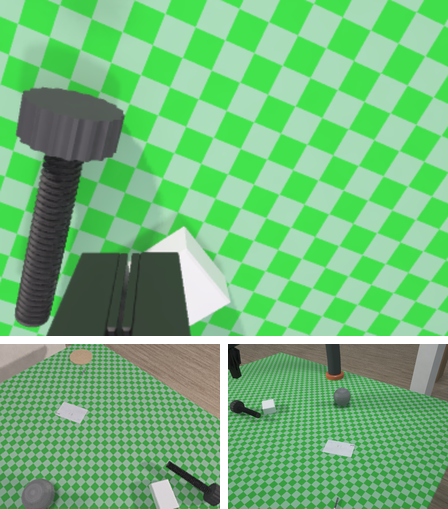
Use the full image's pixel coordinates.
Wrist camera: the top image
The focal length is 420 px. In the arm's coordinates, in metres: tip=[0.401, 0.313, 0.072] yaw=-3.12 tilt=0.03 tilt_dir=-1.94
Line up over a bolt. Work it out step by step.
Bolt: at (66, 137)
Where the gripper would land: (148, 136)
Offset right in the image: about -0.034 m
Offset up in the image: about 0.015 m
Image right, in the arm's axes = (cos(yaw), sin(yaw)) = (cos(-3.12), sin(-3.12)) = (-1.000, -0.022)
Image up, in the arm's axes = (-sin(yaw), cos(yaw)) = (0.022, -1.000)
Move = offset right * image right + offset up * image up = -0.034 * (-1.000, -0.022) + 0.015 * (0.022, -1.000) = (0.034, -0.014) m
Goal = tip + move = (0.401, 0.313) + (0.034, -0.014) = (0.435, 0.299) m
Distance to move = sqrt(0.034^2 + (-0.014)^2) = 0.037 m
Lined up before moving (within 0.02 m)? 0.037 >= 0.02, so no
